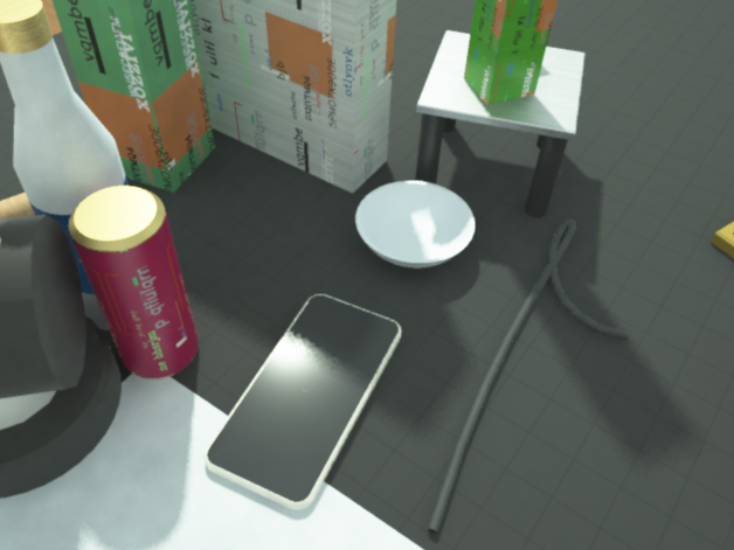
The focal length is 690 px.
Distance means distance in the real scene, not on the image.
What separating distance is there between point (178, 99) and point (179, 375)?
0.233 m

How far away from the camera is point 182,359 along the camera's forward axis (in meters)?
0.471

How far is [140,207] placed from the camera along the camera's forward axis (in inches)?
15.59

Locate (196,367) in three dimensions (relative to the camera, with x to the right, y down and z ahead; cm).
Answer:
(-11.9, 6.5, 48.6)

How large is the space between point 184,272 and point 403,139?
0.829 feet

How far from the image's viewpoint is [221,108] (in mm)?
643

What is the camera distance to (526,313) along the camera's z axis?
52.0 cm

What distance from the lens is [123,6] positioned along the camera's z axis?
482 millimetres

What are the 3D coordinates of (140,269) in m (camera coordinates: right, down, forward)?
(-0.129, -0.003, 0.395)

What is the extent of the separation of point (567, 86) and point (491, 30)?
0.313 ft

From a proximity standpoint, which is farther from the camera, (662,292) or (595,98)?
(595,98)

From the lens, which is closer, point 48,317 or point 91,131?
point 48,317

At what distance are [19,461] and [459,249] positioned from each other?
329mm

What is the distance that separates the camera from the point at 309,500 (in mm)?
414

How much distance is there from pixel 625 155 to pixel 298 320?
366 millimetres

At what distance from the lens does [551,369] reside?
0.493 m

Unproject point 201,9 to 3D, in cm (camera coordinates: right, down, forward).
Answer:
(-13.7, -22.0, 57.5)

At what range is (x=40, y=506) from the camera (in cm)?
41.4

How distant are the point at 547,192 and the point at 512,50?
4.84 inches

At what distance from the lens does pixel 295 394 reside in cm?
46.2

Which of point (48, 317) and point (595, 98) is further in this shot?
point (595, 98)

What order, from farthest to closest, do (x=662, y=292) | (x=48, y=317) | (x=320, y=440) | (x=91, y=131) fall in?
(x=662, y=292), (x=320, y=440), (x=91, y=131), (x=48, y=317)

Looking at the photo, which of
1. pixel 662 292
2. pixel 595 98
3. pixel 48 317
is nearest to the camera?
pixel 48 317
